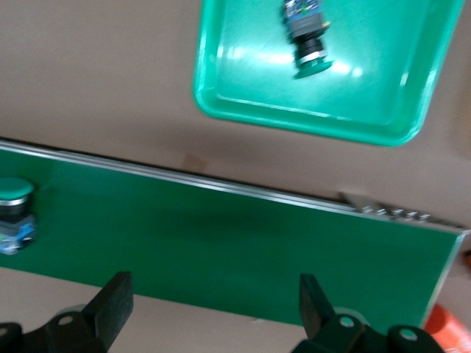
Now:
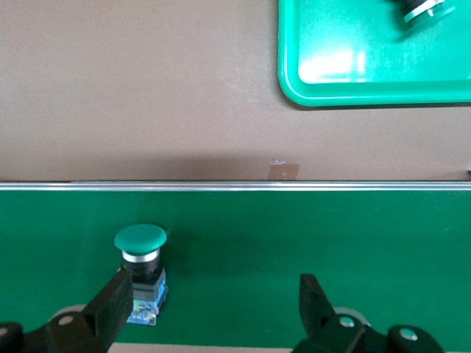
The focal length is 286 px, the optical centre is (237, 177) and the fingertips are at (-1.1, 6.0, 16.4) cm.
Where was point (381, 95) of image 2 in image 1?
[275, 120]
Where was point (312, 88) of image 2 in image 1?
[220, 103]
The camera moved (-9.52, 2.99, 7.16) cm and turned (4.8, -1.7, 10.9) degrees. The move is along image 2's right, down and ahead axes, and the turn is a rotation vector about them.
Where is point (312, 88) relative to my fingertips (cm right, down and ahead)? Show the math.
Same point in image 1: (220, 103)
Lens distortion: small
With the camera's turn undone = (220, 103) rotated by (-4.8, 1.7, -10.9) degrees = (218, 132)
Shift in x = 218 − 312 = -94 px
Pixels from centre = 218 − 237 = -19 px
Depth = (focal length × move right − pixels from centre × move ahead) / shift = (286 × (-9.52) − (-19) × 7.16) / (-94) = (-2722.72 − (-136.04)) / (-94) = -2586.68 / (-94) = 27.5 cm
Right of the camera = (x − centre x) × depth / focal length = (312 − 237) × 27.5 / 286 = 7.2 cm
Down from the camera = (y − centre y) × depth / focal length = (88 − 177) × 27.5 / 286 = -8.6 cm
From the fingertips = (right, down, depth) − fingertips = (7.2, -8.6, 27.5) − (-1.1, 6.0, 16.4) = (8.3, -14.6, 11.1) cm
Between the fingers? no
